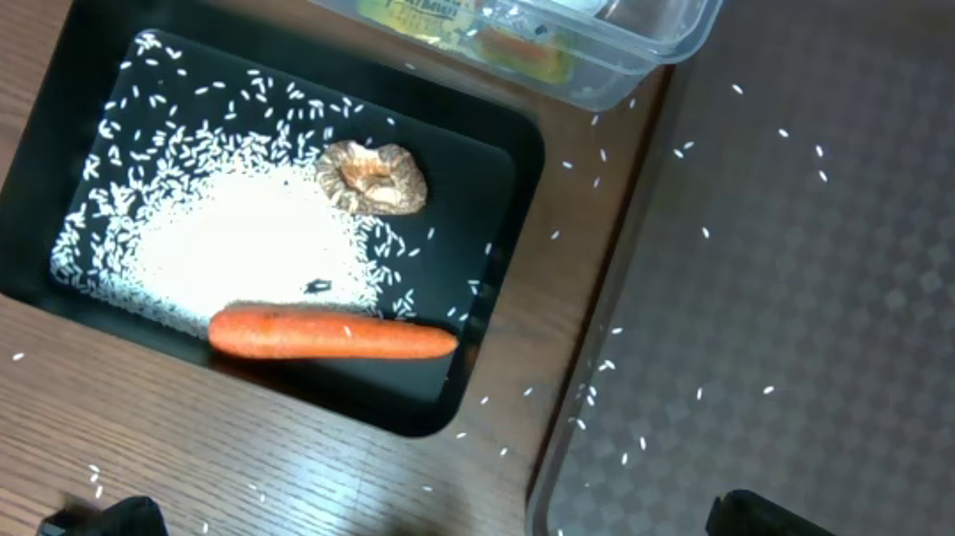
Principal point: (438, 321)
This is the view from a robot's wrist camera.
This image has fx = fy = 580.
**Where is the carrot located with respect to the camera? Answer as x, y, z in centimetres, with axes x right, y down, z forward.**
(-9.9, 0.8, 31.9)

